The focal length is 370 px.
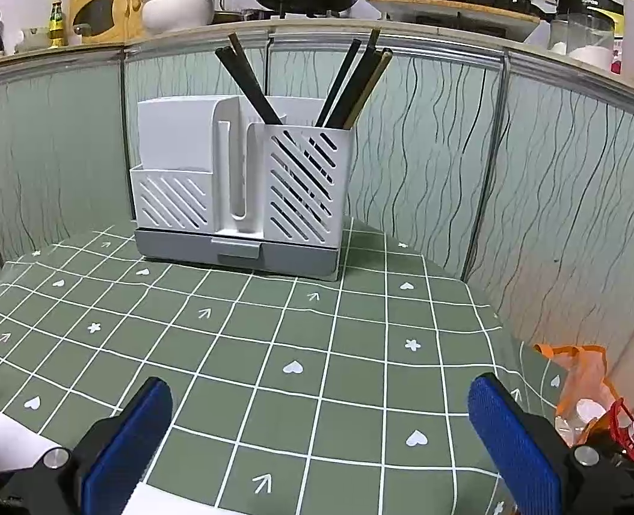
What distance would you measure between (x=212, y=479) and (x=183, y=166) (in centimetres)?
31.1

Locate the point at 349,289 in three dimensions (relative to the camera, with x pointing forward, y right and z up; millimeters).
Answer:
(389, 35, -33)

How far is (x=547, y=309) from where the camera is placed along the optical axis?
2.088 feet

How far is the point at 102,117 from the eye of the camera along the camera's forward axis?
80.1cm

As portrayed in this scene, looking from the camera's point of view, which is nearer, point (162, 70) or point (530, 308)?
point (530, 308)

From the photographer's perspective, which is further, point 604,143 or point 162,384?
point 604,143

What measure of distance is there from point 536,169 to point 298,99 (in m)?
0.430

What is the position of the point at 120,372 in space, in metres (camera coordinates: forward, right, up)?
(0.256, -0.159, -0.090)

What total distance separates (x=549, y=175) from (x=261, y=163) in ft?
1.630

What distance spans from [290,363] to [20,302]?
1.031 feet

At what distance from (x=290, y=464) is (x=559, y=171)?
613mm

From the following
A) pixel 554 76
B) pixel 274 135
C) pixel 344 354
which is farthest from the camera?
pixel 554 76

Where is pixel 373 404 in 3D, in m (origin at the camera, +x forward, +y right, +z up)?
(0.255, 0.042, -0.108)

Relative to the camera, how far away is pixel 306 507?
7.14 inches

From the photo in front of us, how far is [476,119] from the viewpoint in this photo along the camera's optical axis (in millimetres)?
570

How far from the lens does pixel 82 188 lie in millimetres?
807

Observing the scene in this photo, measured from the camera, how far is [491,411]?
9.4cm

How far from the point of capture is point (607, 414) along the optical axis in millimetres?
396

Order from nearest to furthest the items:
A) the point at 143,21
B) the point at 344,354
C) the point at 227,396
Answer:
the point at 227,396
the point at 344,354
the point at 143,21

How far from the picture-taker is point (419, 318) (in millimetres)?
348

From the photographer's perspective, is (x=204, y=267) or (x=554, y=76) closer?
(x=204, y=267)

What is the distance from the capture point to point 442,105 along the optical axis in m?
0.585

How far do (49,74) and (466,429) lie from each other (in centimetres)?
98.1
